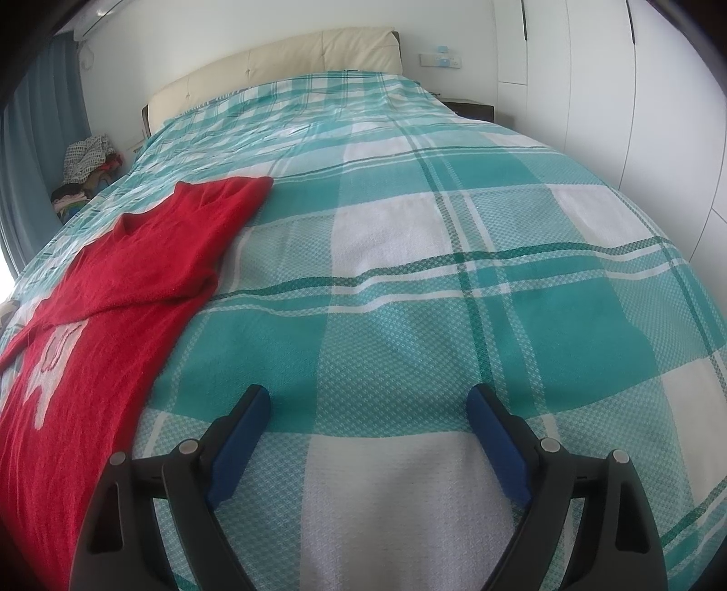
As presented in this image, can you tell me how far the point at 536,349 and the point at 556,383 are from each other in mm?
19

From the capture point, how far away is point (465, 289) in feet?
0.446

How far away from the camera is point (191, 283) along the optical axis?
0.518ft

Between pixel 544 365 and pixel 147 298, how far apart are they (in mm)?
242

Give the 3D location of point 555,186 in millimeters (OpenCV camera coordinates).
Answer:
(156, -105, 178)

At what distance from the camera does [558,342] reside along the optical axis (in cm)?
10.7

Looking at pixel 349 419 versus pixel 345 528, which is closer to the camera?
pixel 345 528

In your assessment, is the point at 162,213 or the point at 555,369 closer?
the point at 555,369

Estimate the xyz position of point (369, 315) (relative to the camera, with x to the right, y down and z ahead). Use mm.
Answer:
(1, 2, 135)

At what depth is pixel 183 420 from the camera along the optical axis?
3.85 inches

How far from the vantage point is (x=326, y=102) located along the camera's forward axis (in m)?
0.940

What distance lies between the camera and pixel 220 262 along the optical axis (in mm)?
187

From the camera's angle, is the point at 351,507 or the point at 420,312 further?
the point at 420,312

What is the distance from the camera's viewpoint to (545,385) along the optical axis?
0.320 ft

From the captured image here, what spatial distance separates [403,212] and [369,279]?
66mm

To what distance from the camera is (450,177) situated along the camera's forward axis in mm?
208

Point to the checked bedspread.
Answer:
(455, 296)

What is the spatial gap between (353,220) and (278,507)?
178mm
